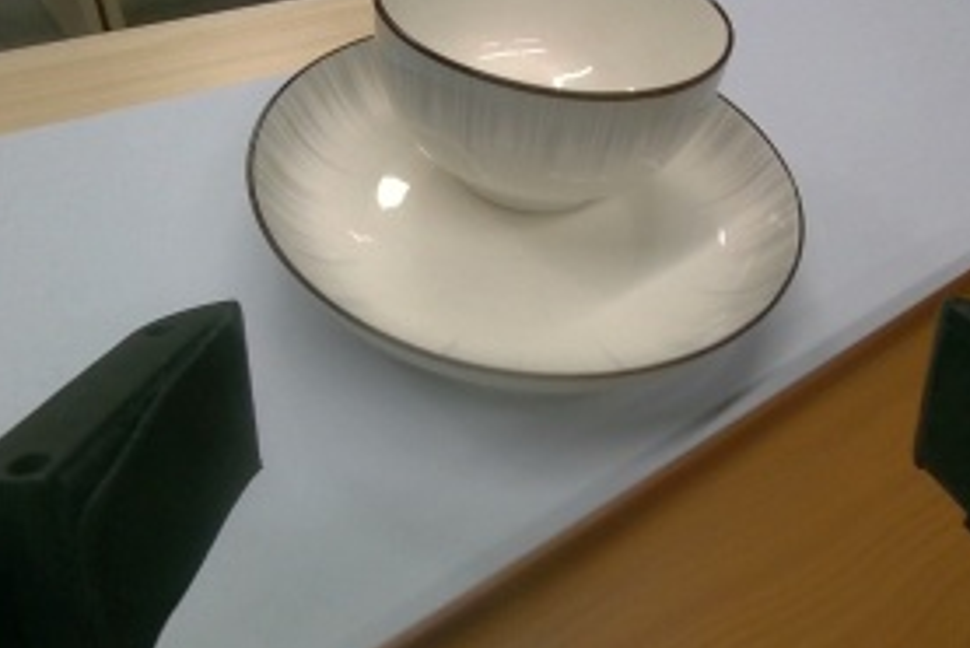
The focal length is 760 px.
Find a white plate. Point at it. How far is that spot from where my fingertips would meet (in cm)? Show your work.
Where the fingertips would meet: at (572, 334), depth ≈ 11.4 cm
White plate: at (572, 299), depth ≈ 24.1 cm
Ahead = object depth − fingertip depth = 24.1 − 11.4 = 12.7 cm
Right of the fingertips ≈ 1.1 cm
Down from the fingertips ≈ -0.3 cm
Total distance = √(ahead² + right² + down²) = √(12.7² + 1.1² + (-0.3)²) = 12.8 cm
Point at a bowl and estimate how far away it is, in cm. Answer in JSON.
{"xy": [555, 47], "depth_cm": 28.3}
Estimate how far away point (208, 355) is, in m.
0.08
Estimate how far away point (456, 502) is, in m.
0.20
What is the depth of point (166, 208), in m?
0.26
